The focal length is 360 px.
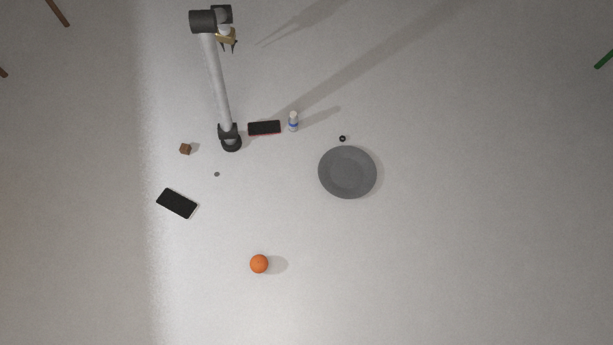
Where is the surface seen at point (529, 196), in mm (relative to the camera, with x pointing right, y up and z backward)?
(935, -99, -1500)

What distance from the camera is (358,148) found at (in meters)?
1.55

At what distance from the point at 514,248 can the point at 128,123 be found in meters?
1.70

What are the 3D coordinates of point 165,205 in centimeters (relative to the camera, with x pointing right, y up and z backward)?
(-56.3, -13.0, -142.5)

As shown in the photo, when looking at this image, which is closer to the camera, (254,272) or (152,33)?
(254,272)

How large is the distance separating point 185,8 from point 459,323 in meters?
1.94

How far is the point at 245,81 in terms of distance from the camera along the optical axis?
170.4 cm

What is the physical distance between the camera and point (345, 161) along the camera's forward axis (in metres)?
1.54

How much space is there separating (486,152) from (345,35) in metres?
0.90

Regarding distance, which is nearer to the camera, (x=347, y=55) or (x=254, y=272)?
(x=254, y=272)

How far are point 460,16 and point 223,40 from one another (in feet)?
4.23

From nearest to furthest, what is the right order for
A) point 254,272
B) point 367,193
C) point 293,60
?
point 254,272 → point 367,193 → point 293,60

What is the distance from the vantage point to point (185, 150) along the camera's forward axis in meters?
1.50

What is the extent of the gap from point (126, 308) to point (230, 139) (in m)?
0.73

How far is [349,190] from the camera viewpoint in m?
1.48

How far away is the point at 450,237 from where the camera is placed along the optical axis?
1.42 metres

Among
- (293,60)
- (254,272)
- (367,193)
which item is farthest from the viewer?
(293,60)

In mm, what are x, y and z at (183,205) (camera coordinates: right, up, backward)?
(-491, -130, -1427)

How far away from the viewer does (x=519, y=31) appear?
1.90m

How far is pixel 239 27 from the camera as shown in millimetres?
1847

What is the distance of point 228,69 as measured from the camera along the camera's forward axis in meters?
1.73

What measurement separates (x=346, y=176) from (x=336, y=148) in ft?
0.42

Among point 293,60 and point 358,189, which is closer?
point 358,189
